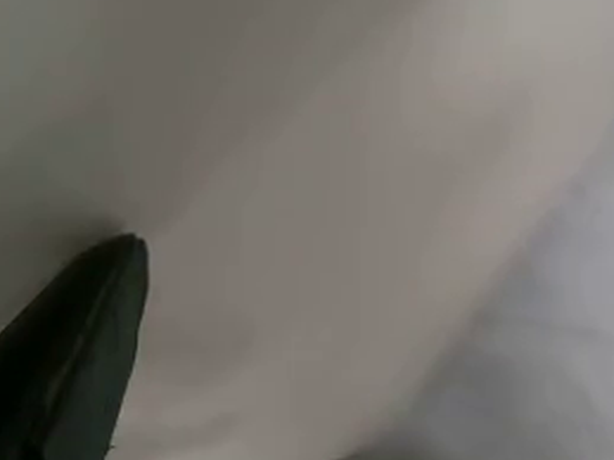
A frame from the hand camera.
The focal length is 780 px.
The distance between the camera and the spot at pixel [392, 442] comes out to 741 mm.
Looking through the camera, the spot at pixel [461, 451] is about 715 mm away.
The picture puts the spot at pixel [510, 401] at a depth of 707 mm.
